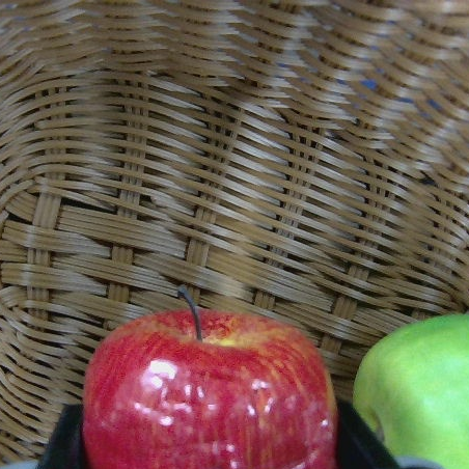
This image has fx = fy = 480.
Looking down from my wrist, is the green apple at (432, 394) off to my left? No
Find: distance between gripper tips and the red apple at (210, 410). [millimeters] 47
